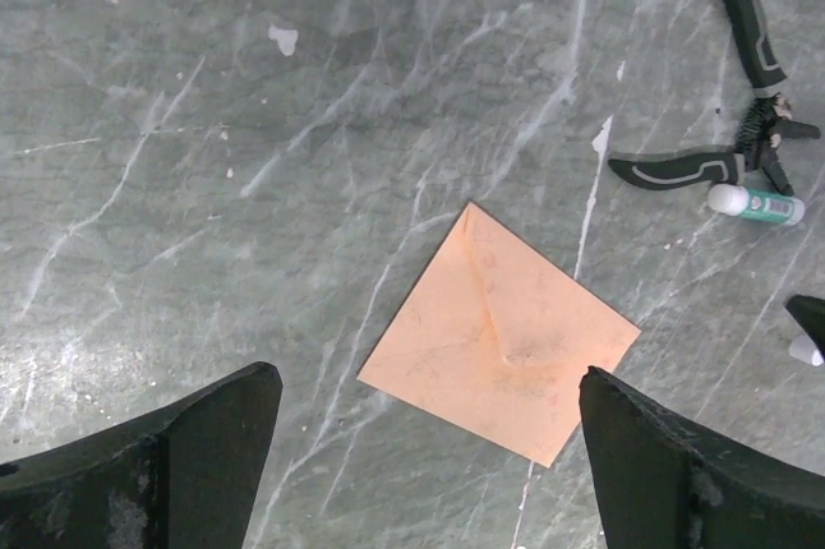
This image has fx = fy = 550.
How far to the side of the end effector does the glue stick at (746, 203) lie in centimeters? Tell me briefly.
It comes to 19.5 centimeters to the right.
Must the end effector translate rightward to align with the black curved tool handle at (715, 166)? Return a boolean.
true
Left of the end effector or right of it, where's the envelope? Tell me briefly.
Easy: right.
